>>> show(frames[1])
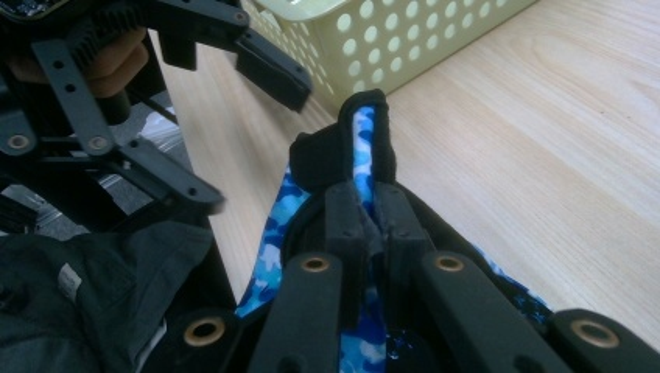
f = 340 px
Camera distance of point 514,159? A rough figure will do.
approximately 188 mm
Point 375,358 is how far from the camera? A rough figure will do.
approximately 78 mm
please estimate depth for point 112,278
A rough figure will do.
approximately 308 mm
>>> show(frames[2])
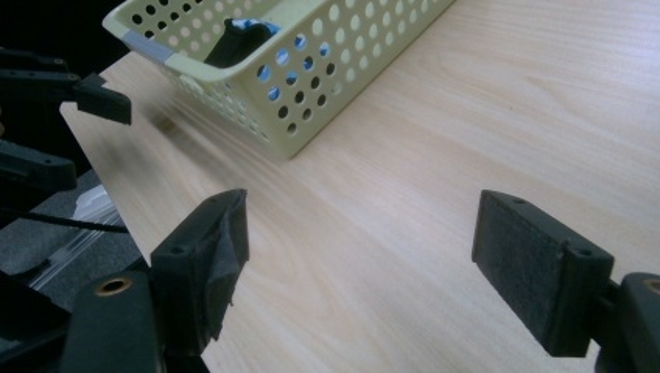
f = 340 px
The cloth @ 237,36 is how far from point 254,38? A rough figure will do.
approximately 19 mm
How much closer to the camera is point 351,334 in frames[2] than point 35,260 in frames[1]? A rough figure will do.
150 mm
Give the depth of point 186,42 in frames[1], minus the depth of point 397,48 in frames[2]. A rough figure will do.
-95 mm
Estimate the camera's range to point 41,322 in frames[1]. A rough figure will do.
approximately 261 mm
